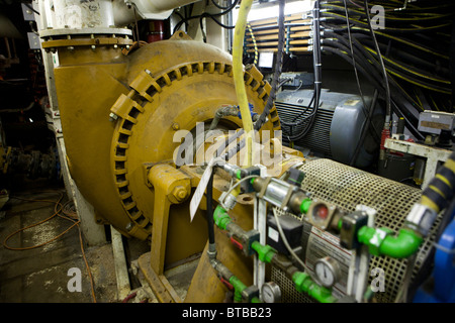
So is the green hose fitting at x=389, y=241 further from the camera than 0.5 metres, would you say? Yes
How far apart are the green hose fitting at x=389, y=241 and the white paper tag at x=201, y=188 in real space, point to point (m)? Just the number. 0.60
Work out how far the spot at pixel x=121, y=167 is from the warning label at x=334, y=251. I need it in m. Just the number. 1.01
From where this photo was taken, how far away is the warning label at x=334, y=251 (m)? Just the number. 1.22
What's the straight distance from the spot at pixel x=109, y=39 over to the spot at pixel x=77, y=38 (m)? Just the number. 0.13
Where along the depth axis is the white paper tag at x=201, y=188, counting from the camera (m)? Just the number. 1.25
